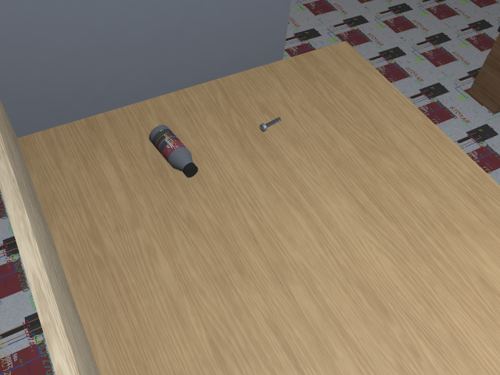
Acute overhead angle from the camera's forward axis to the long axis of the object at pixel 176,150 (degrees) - 42°
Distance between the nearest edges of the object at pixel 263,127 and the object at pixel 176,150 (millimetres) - 187 mm
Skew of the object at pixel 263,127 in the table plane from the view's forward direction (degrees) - 47°
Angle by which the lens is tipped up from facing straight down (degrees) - 39°
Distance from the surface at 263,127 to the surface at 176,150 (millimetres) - 219 mm
